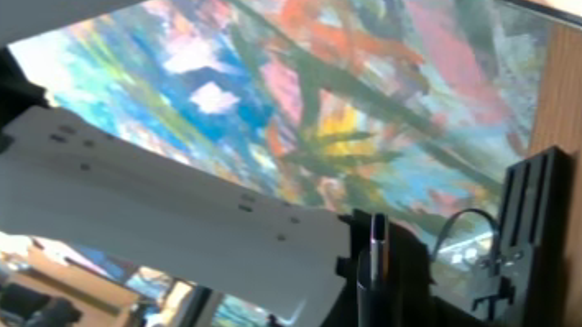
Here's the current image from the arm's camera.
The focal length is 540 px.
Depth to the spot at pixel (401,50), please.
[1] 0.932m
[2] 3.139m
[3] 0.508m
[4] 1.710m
[1]
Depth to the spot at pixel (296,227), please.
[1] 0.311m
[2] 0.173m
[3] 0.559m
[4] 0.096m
[1]
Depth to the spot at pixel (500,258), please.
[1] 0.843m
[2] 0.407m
[2]
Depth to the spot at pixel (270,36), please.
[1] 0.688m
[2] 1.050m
[2]
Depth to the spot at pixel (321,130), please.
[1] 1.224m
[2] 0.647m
[1]
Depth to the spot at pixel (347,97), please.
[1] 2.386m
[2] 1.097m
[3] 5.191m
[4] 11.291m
[2]
